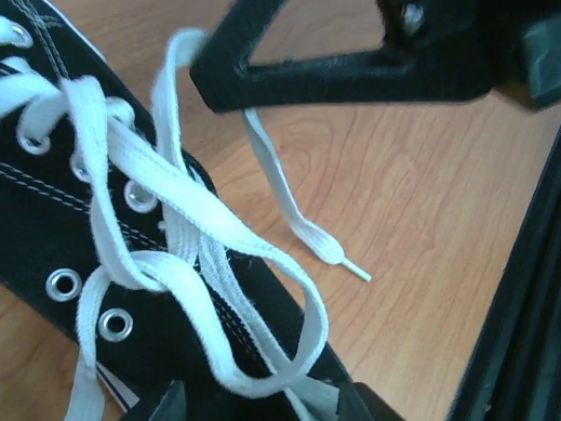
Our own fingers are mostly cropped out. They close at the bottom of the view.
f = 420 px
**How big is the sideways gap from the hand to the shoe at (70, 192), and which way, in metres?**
0.055 m left.

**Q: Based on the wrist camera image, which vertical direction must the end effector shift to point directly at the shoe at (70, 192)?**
Up.

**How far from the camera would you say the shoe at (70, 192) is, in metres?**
~0.121 m.

